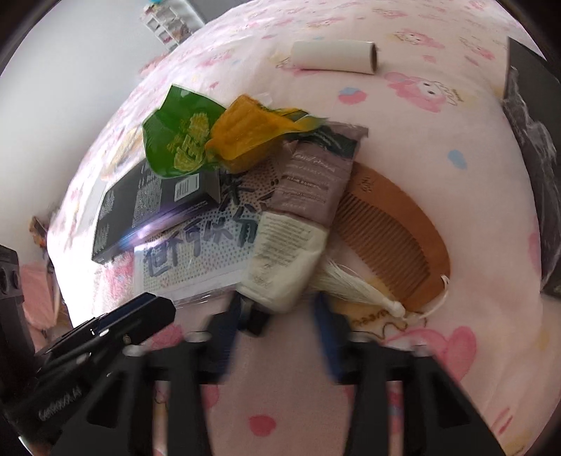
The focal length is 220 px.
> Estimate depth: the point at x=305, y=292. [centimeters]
11.9 cm
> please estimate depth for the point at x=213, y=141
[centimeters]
12.4 cm
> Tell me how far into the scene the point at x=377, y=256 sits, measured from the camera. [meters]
0.111 m
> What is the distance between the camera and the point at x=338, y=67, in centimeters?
17.6 cm
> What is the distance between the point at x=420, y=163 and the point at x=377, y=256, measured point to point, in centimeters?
7.4 cm
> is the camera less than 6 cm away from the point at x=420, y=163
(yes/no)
no
